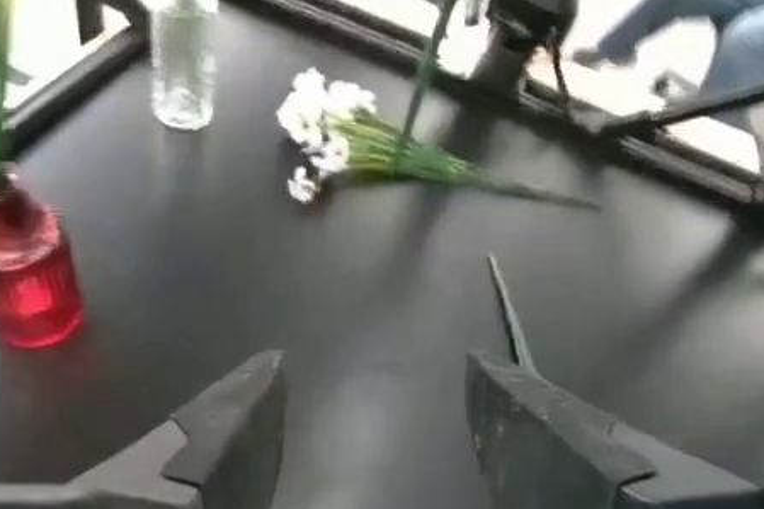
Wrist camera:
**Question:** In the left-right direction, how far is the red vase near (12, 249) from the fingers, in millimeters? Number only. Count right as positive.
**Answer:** -189

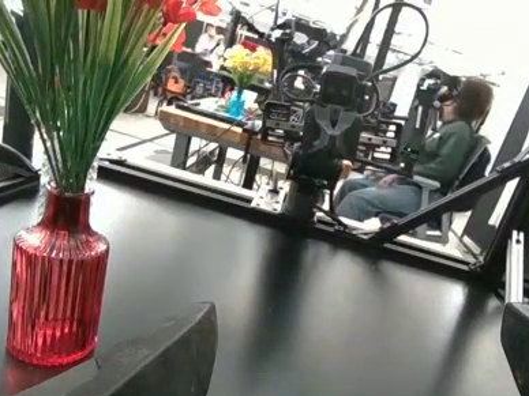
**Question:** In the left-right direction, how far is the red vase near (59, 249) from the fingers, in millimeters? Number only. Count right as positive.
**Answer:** -186

